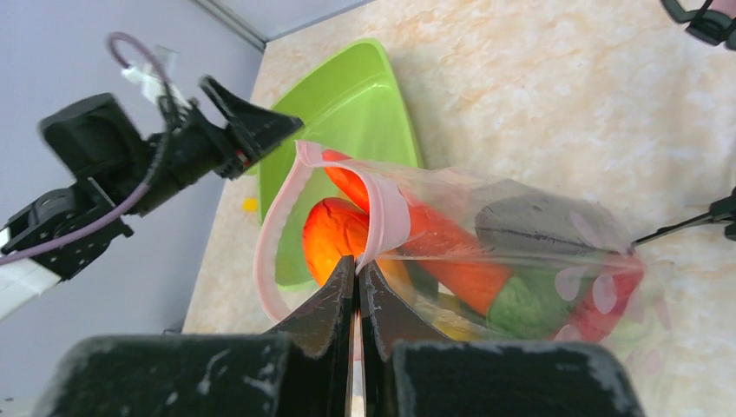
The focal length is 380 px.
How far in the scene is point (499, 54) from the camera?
0.514 meters

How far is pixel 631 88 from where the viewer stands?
402mm

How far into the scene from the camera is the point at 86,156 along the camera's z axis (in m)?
0.323

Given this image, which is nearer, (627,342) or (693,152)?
(627,342)

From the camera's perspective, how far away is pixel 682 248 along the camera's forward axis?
1.107 ft

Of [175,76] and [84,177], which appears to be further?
[175,76]

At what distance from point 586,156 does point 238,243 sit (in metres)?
0.615

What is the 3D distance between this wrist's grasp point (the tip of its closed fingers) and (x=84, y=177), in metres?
0.310

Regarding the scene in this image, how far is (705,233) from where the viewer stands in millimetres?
331

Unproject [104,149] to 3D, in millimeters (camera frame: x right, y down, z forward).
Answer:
(-234, -54, 330)

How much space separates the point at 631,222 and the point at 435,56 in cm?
36.6

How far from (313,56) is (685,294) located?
722mm

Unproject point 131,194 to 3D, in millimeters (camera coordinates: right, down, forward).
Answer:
(-216, -15, 339)

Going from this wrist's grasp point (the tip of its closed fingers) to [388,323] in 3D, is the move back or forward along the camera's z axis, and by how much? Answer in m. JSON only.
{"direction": "back", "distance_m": 0.065}

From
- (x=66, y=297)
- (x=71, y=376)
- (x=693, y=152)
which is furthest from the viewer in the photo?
(x=66, y=297)

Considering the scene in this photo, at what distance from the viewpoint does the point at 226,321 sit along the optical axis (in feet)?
2.294

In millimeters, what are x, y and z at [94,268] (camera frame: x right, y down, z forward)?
(-519, 108, 703)

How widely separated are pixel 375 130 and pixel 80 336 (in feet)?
2.173

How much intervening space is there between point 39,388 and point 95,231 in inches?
20.95

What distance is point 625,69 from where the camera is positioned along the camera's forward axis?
16.21 inches

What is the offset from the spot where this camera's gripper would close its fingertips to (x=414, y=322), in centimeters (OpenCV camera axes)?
(1.4, 0.5, -6.4)

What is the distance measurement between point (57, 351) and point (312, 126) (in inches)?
24.02

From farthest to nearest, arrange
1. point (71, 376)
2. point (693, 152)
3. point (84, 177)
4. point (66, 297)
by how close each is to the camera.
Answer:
point (66, 297) → point (693, 152) → point (84, 177) → point (71, 376)

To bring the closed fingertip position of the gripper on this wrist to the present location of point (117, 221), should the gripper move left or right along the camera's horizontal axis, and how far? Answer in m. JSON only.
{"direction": "left", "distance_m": 0.232}

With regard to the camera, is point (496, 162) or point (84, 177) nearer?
point (84, 177)

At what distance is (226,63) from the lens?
906 millimetres

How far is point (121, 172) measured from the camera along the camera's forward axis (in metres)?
0.345
